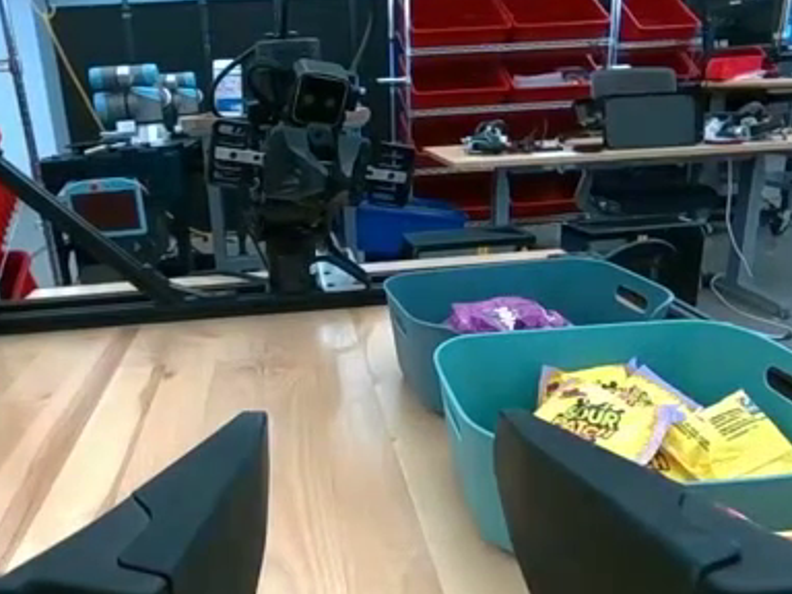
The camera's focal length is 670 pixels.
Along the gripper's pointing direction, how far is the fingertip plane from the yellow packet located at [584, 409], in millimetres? 253 millimetres
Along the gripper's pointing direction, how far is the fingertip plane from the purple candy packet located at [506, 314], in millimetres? 395 millimetres
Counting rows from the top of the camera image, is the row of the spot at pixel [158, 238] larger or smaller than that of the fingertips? smaller
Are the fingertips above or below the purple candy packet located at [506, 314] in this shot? below
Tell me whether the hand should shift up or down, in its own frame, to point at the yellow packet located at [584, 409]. down
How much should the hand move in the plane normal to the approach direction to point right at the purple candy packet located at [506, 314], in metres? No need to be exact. right 0.14 metres, then down 0.12 metres
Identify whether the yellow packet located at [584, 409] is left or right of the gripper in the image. right
